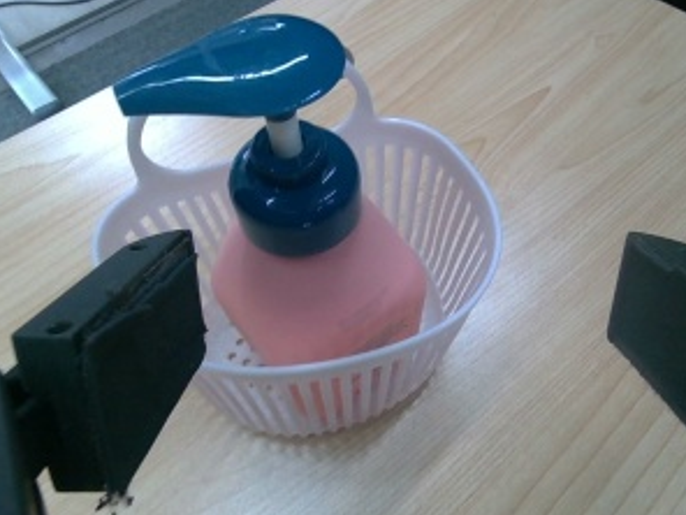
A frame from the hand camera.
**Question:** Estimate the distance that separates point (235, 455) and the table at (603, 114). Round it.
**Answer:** 31 cm

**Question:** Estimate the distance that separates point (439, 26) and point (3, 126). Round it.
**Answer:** 131 cm

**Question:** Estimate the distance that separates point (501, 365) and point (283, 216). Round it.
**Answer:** 16 cm

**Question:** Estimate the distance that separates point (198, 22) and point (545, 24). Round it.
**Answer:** 135 cm

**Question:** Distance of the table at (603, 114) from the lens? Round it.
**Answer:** 33 cm

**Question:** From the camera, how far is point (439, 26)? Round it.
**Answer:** 39 cm

